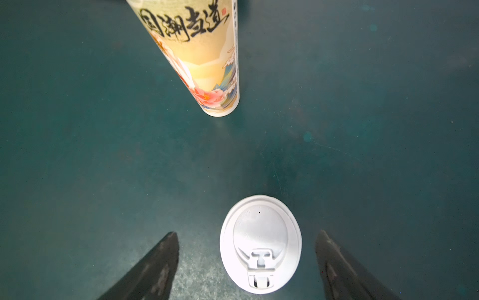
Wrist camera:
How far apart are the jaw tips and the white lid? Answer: 10 centimetres
